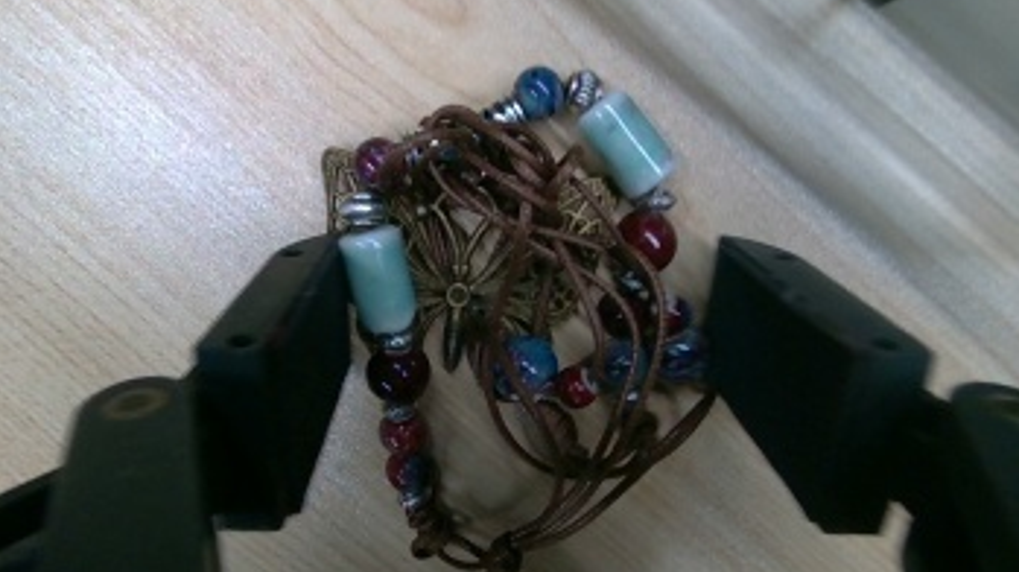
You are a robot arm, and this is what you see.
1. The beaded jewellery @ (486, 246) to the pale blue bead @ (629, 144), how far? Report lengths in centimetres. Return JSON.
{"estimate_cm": 2.7}
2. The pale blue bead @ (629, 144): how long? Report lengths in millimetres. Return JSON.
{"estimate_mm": 15}
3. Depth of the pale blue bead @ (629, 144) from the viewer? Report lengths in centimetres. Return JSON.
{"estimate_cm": 9.5}
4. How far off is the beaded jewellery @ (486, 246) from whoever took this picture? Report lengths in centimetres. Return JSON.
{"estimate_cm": 10.4}
